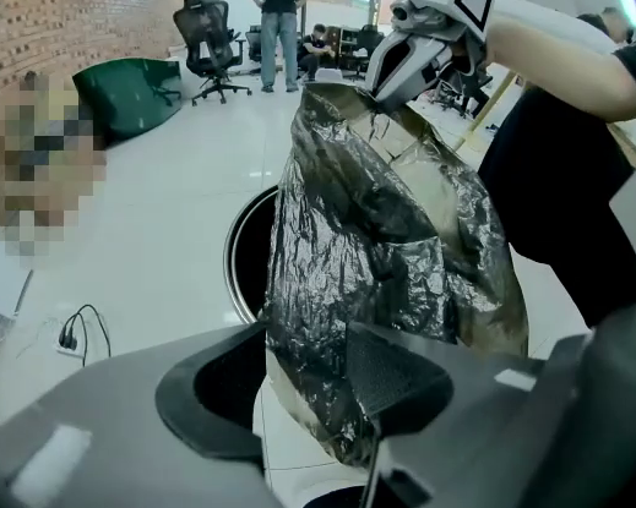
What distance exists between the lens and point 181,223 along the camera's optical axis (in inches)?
21.18

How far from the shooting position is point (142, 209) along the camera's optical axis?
1.801ft

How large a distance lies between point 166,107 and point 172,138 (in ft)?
2.184

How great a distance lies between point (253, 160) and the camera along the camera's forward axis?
775 mm

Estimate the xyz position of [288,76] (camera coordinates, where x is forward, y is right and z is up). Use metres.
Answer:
(1.562, -0.303, 2.042)

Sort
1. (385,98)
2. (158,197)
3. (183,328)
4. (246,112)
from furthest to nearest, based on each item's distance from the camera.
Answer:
1. (246,112)
2. (158,197)
3. (183,328)
4. (385,98)

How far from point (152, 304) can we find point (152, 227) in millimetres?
305

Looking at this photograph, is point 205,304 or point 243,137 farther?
point 243,137

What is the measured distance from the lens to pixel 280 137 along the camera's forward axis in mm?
940

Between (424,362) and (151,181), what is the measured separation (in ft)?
3.558

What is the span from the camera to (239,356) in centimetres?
6.6

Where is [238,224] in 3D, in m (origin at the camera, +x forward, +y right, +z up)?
(0.183, -0.084, 0.030)

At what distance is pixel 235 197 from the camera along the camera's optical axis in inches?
24.76

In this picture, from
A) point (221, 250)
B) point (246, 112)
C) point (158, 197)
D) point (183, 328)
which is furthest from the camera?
point (246, 112)

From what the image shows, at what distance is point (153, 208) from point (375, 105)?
816 millimetres

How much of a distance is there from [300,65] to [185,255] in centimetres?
314.9

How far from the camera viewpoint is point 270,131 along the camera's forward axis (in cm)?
98.2

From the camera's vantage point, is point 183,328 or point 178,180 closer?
point 183,328

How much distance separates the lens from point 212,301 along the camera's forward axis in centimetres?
42.1

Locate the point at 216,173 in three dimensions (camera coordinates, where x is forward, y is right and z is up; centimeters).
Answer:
(70.5, -45.2, 35.8)

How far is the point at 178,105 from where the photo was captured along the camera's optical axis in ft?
4.029

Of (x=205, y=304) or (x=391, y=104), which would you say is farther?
(x=205, y=304)

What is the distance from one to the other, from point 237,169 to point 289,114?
2.844 feet
